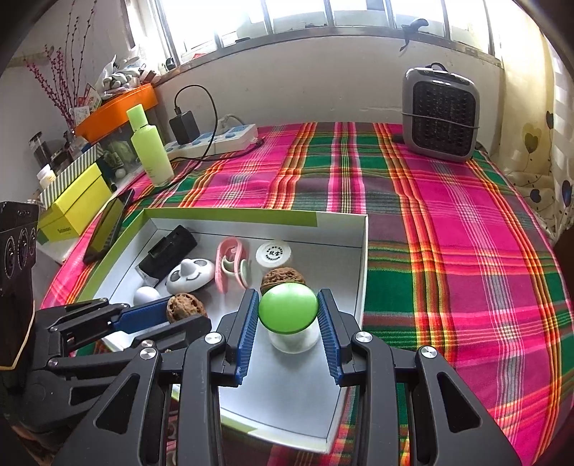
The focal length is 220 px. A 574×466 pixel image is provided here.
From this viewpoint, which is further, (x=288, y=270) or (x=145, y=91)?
(x=145, y=91)

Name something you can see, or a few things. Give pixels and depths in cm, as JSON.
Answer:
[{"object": "green-topped knob", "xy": [289, 314], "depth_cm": 11.1}]

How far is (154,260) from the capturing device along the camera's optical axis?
0.581 feet

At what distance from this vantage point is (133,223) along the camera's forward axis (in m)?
0.209

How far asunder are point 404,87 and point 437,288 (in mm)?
261

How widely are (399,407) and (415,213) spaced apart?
6.64 inches

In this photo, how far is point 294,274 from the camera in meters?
0.145

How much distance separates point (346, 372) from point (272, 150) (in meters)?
0.335

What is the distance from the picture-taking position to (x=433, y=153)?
245mm

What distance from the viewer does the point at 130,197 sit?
1.046 ft

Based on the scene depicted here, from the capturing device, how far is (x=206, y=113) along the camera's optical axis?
0.509 metres

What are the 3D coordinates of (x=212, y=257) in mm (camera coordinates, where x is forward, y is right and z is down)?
(195, -67, 16)

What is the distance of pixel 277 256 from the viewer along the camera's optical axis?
0.515ft

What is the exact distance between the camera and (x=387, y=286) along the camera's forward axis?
146 millimetres

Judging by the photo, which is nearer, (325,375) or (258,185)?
(325,375)

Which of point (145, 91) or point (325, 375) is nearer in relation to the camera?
point (325, 375)

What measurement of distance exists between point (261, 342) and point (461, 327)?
0.457 ft

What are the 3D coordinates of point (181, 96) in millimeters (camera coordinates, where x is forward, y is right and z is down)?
(479, -296, -409)
